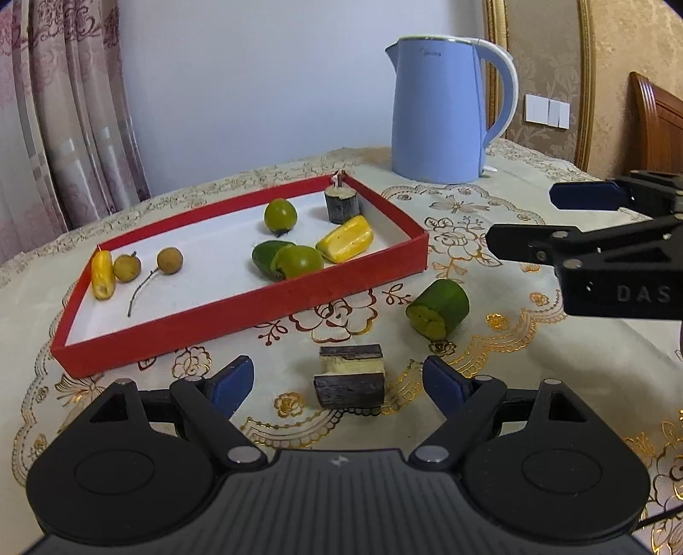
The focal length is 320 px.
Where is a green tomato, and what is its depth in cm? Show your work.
Location: (281, 212)
Edges: (268, 204), (292, 228)
Size in the image = √((292 - 268)² + (228 - 204)²) = 34 px
Real size ≈ 3.6 cm
Distance = focal length × real size / size in the image = 320 × 3.6 / 34 = 33.9 cm
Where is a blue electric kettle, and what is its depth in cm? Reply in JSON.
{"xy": [439, 135], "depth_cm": 41.3}
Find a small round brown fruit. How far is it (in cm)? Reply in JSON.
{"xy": [169, 259], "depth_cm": 27.5}
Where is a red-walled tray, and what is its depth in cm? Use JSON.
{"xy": [171, 316], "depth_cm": 18.9}
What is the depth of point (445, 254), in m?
0.285
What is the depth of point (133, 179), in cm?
95.7
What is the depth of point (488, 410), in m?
0.074
